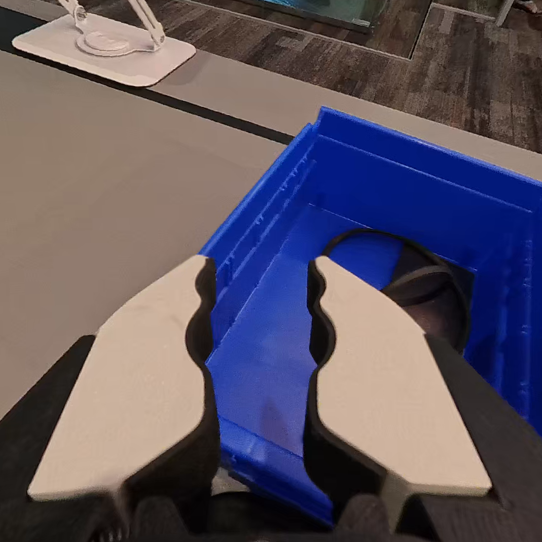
1. closest to cam between the surface at (490, 80) and the surface at (157, 492)? Format: JSON
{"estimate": "surface at (157, 492)"}
2. Need the farther of the surface at (452, 32) and the surface at (178, 171) from the camera. Format: JSON
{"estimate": "surface at (452, 32)"}
3. Find the distance between the surface at (138, 474) and the camera. [cm] Format: JSON
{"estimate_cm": 6.3}
4. Can you see whether the surface at (437, 29) or the surface at (276, 285) is farther from the camera? Format: JSON
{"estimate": "surface at (437, 29)"}
5. What is the Euclidean distance between the surface at (452, 32) and the surface at (157, 492) (cm)? Format: JSON
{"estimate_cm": 372.9}
